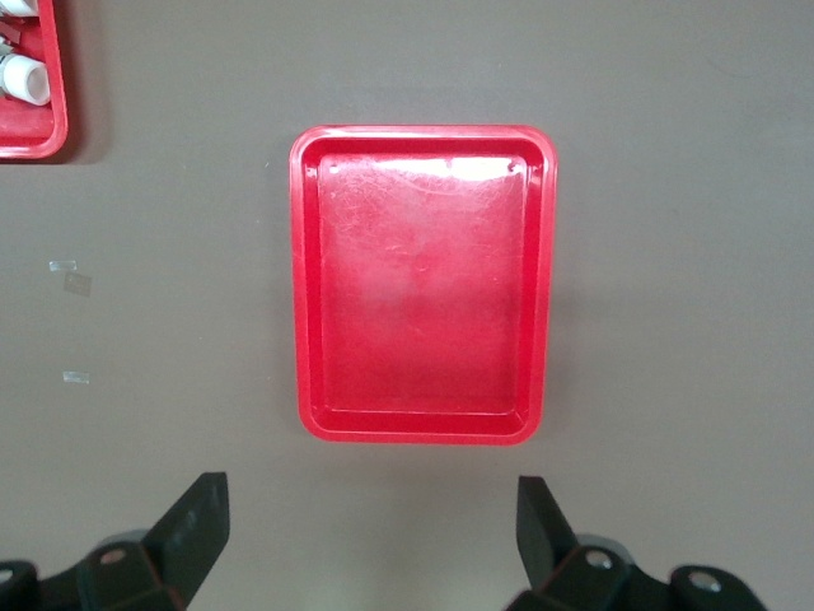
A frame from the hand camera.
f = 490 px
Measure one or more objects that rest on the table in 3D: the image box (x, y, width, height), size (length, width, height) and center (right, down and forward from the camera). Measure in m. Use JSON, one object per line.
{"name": "red plastic tray", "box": [290, 126, 267, 318], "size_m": [0.326, 0.261, 0.031], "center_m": [0.014, -0.015, 0.523]}

